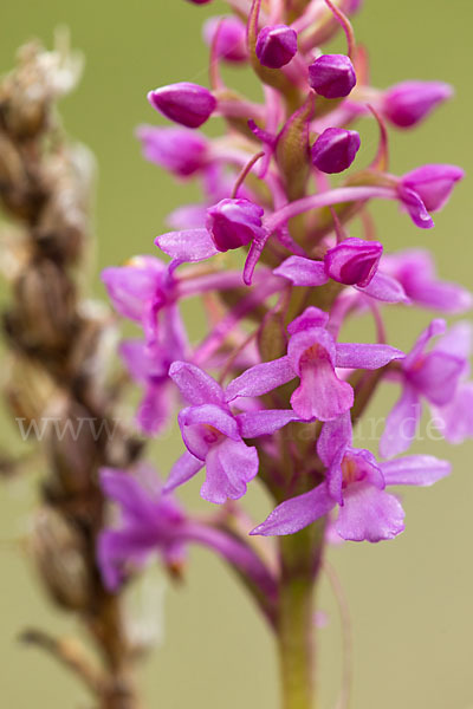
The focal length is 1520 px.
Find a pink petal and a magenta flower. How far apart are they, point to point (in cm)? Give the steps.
Pink petal: at (297, 513), depth ≈ 8.0 cm
Magenta flower: at (354, 490), depth ≈ 8.0 cm
Gap across the image ≈ 0.3 cm
Depth gap = 8.0 - 8.0 = 0.0 cm
Total distance = sqrt(gap across the image^2 + depth gap^2) = sqrt(0.3^2 + 0.0^2) = 0.3 cm
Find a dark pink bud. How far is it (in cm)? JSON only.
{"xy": [174, 149], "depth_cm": 9.5}
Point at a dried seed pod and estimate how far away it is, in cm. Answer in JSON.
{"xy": [60, 559], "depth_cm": 9.7}
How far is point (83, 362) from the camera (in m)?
0.10
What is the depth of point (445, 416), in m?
0.09
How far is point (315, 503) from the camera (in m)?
0.08
